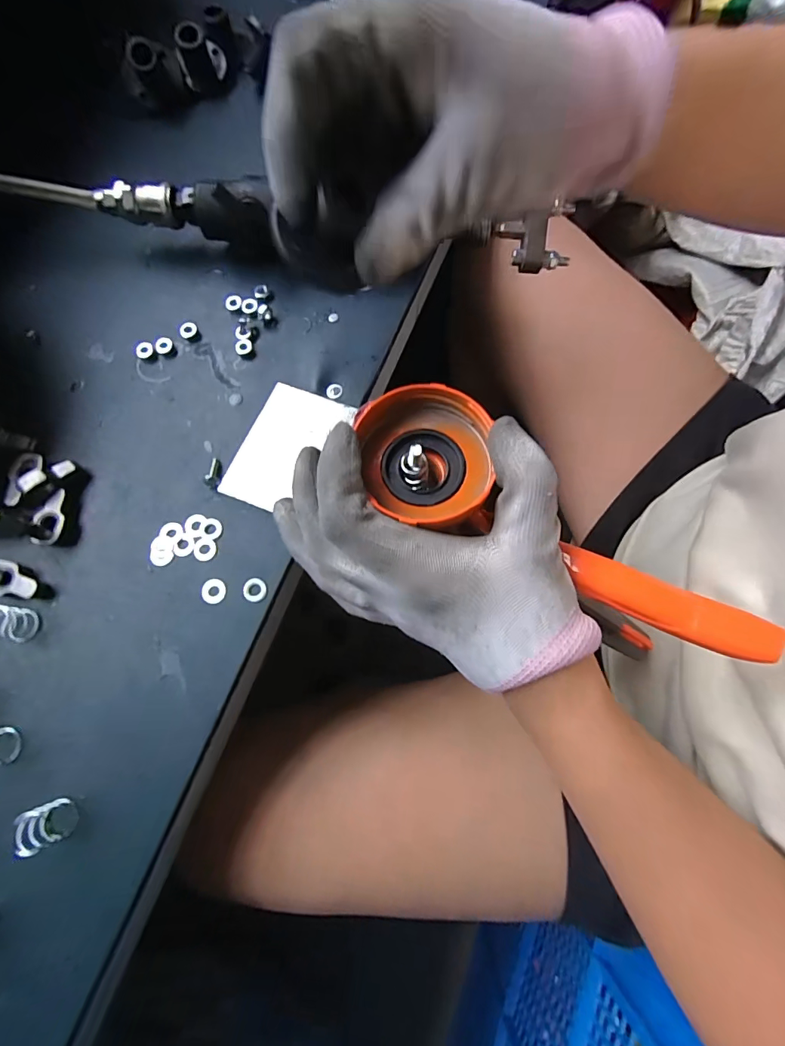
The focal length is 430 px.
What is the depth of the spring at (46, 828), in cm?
18.7
